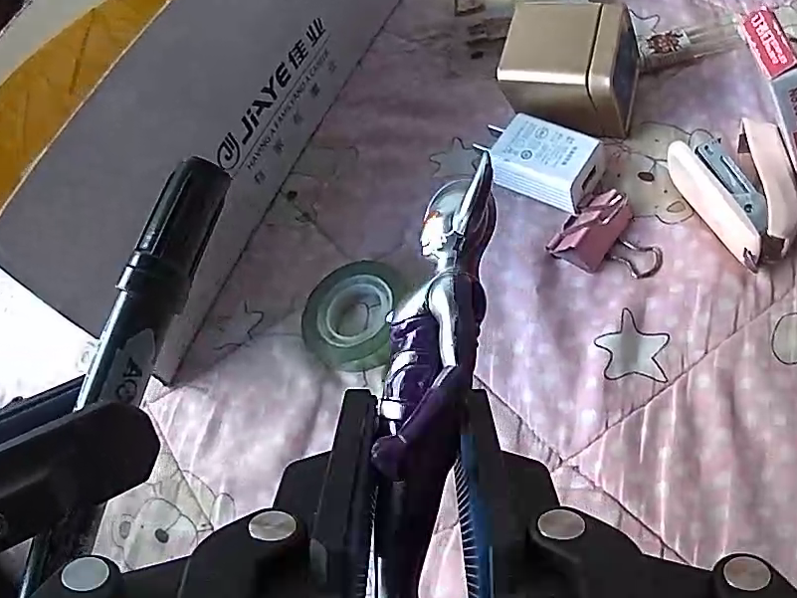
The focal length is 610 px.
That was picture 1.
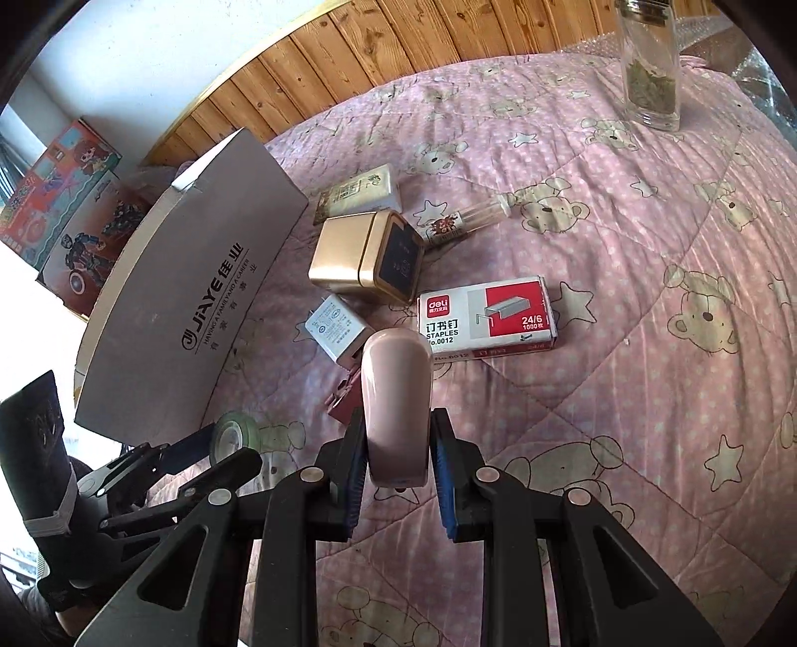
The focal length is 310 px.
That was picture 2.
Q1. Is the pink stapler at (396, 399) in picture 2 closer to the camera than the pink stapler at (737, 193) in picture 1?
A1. Yep.

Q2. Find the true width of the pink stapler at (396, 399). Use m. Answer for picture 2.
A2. 0.022 meters.

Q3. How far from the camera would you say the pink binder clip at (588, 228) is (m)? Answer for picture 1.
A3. 0.234 meters.

